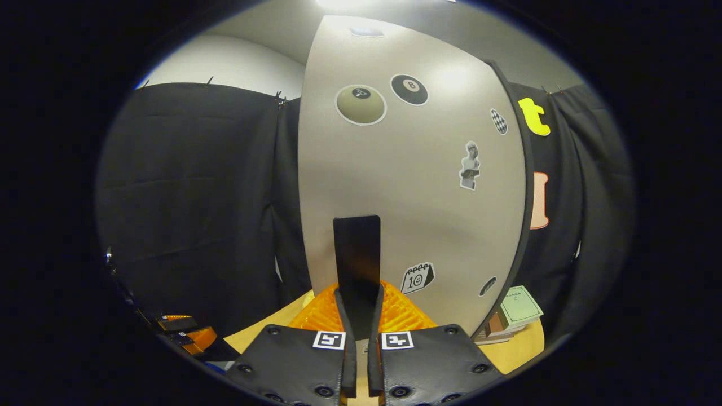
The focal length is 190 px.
**Which lies at a shorter distance from the camera: pixel (306,127) or pixel (267,268)?
A. pixel (306,127)
B. pixel (267,268)**
A

**Could you check if pixel (485,241) is closer to the camera than 50 centimetres?
A. Yes
B. No**
A

**Give the depth of pixel (459,127) relative to the camera.
A. 78.7 centimetres
B. 16.4 centimetres
C. 36.0 centimetres
D. 7.5 centimetres**
B

**How far does pixel (296,219) lie from the point of view of this shot?
A. 80.0 centimetres
B. 240.8 centimetres
C. 138.8 centimetres
D. 46.1 centimetres**
A

**Can you tell how far pixel (426,88) is from the camera?
A. 8.4 centimetres
B. 4.8 centimetres
C. 14.7 centimetres**
C

**In this picture, how far from the camera is pixel (269,109)?
A. 79.1 centimetres
B. 39.3 centimetres**
A

**what's the real distance pixel (306,127) to pixel (267,268)
A. 85.7 centimetres
B. 351.7 centimetres
C. 173.6 centimetres
D. 42.3 centimetres**
A

